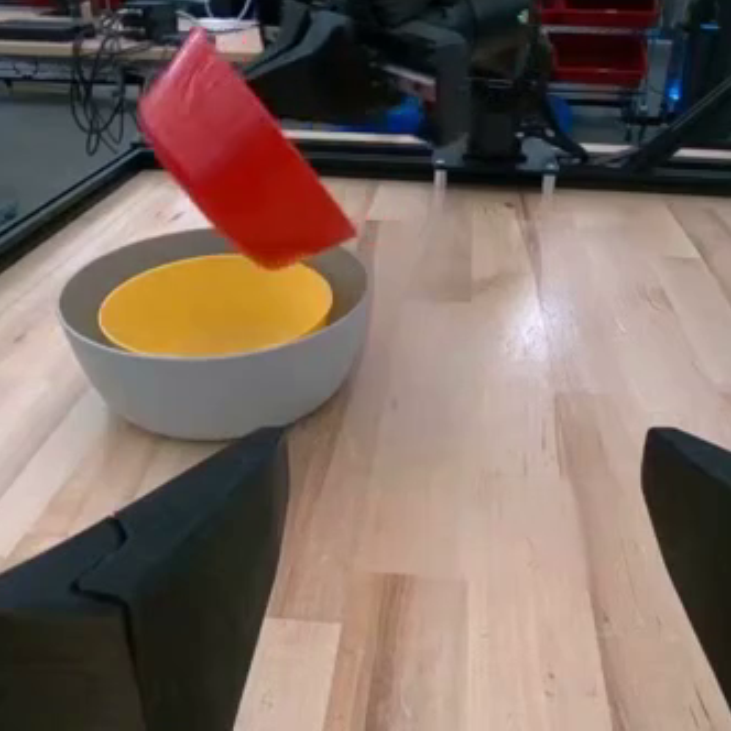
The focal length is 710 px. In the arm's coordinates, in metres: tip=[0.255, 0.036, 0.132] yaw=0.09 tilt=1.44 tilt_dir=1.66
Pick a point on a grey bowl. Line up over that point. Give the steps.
Grey bowl: pixel (214, 368)
Going straight down, the gripper lands: below the image
Error right in the image ≈ -0.093 m
Error up in the image ≈ 0.183 m
Image right, in the arm's axes = (cos(yaw), sin(yaw)) = (cos(0.09), sin(0.09)) = (0.996, 0.090)
Image up, in the arm's axes = (-sin(yaw), cos(yaw)) = (-0.090, 0.996)
Move = error right * image right + error up * image up = -0.093 * (0.996, 0.090) + 0.183 * (-0.090, 0.996) = (-0.109, 0.174) m
Target = tip + move = (0.255, 0.036) + (-0.109, 0.174) = (0.146, 0.210) m
Distance to move = sqrt((-0.109)^2 + 0.174^2) = 0.205 m
Lined up already (within 0.02 m)? 0.205 >= 0.02, so no
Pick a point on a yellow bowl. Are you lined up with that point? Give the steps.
Yellow bowl: pixel (219, 302)
Going straight down, the gripper lands: below the image
Error right in the image ≈ -0.118 m
Error up in the image ≈ 0.286 m
Image right, in the arm's axes = (cos(yaw), sin(yaw)) = (cos(0.09), sin(0.09)) = (0.996, 0.090)
Image up, in the arm's axes = (-sin(yaw), cos(yaw)) = (-0.090, 0.996)
Move = error right * image right + error up * image up = -0.118 * (0.996, 0.090) + 0.286 * (-0.090, 0.996) = (-0.143, 0.274) m
Target = tip + move = (0.255, 0.036) + (-0.143, 0.274) = (0.112, 0.310) m
Distance to move = sqrt((-0.143)^2 + 0.274^2) = 0.309 m
Lined up (within 0.02 m)? 0.309 >= 0.02, so no
